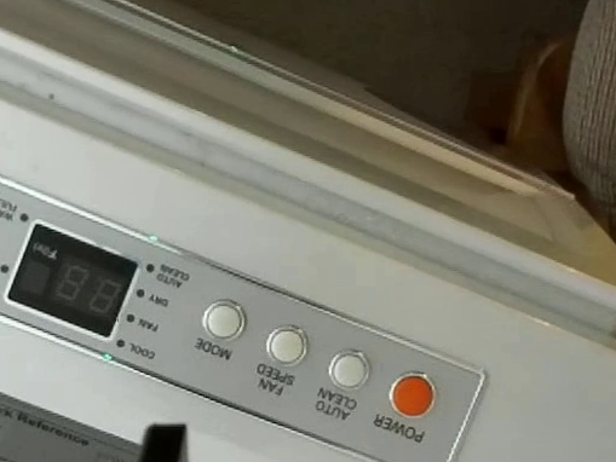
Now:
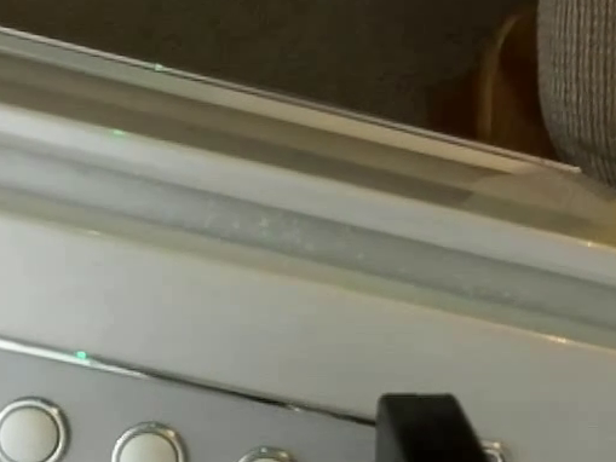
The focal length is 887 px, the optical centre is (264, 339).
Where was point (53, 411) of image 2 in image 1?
[239, 310]
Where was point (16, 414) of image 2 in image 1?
[218, 308]
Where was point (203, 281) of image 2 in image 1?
[335, 249]
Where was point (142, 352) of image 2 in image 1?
[292, 284]
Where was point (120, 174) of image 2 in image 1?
[295, 179]
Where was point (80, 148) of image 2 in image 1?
[276, 160]
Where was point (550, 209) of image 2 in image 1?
[540, 235]
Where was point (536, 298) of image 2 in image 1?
[521, 288]
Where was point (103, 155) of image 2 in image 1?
[288, 167]
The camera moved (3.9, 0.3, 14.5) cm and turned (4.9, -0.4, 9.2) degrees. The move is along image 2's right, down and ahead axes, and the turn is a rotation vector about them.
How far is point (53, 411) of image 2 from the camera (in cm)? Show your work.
In image 1: (239, 310)
Lens distortion: small
Without the rotation = (239, 310) rotated by (-4.9, 0.4, -9.2) degrees = (247, 389)
Shift in x = 247 - 53 = 194 px
Pixels from centre = 247 - 264 = -17 px
Depth = (focal length * move right - pixels from centre * move ahead) / shift = (887 * 3.9 - (-17) * 14.5) / 194 = (3459.3 - (-246.5)) / 194 = 3705.8 / 194 = 19.1 cm
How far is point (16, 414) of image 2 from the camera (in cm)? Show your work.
In image 1: (218, 308)
Lens distortion: small
Without the rotation = (218, 308) rotated by (-4.9, 0.4, -9.2) degrees = (226, 391)
Shift in x = 226 - 16 = 210 px
Pixels from centre = 226 - 264 = -38 px
Depth = (focal length * move right - pixels from centre * move ahead) / shift = (887 * 3.9 - (-38) * 14.5) / 210 = (3459.3 - (-551)) / 210 = 4010.3 / 210 = 19.1 cm
